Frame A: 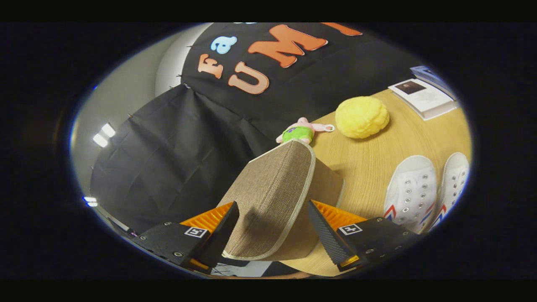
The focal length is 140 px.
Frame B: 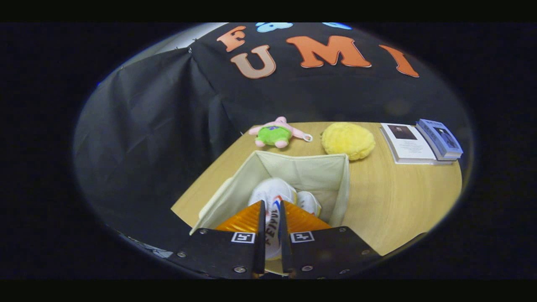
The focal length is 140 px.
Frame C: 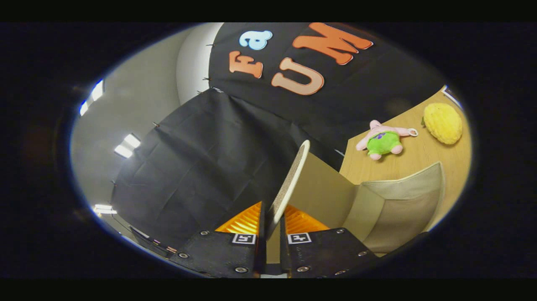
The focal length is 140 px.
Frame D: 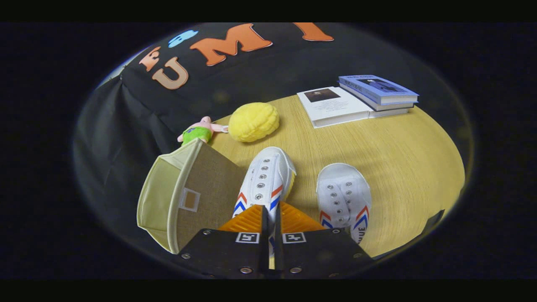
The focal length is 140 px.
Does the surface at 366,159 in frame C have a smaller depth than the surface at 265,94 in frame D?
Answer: Yep
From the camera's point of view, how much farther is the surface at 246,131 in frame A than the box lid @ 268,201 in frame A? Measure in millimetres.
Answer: About 921 mm
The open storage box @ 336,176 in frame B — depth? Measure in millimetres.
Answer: About 223 mm
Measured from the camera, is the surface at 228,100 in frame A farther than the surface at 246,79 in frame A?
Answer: Yep
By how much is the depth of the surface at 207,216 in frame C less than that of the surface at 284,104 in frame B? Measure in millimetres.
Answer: 131 mm
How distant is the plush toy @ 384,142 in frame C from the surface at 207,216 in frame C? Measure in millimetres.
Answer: About 850 mm
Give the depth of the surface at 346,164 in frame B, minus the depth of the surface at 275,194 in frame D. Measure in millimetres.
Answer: 42 mm
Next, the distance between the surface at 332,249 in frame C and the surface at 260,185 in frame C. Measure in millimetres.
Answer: About 742 mm
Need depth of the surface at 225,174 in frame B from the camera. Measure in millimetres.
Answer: About 497 mm
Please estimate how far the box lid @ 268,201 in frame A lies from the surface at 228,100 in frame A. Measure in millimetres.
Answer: About 1001 mm
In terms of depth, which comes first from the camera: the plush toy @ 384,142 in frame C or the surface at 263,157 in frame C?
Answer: The plush toy @ 384,142 in frame C
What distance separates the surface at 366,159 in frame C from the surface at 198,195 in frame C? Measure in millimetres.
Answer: About 817 mm
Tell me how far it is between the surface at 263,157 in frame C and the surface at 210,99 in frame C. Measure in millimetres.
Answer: About 617 mm
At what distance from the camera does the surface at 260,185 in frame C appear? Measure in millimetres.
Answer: About 777 mm
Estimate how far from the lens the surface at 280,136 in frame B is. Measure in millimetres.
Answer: About 477 mm
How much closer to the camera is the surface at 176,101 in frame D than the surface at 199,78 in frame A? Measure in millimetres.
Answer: 154 mm
